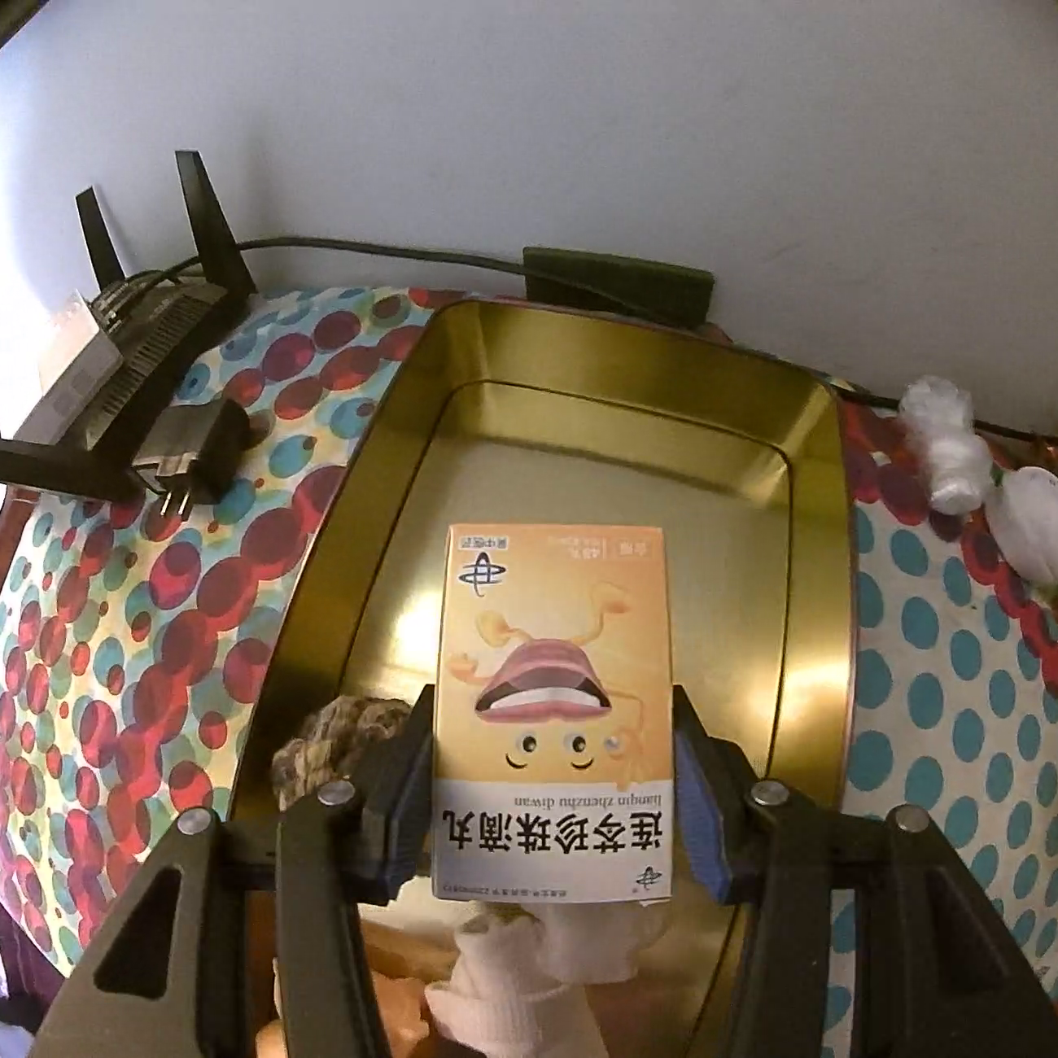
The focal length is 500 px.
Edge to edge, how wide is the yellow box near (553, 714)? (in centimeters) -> 4.9 centimeters
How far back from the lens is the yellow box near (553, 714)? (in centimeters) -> 9.9 centimeters
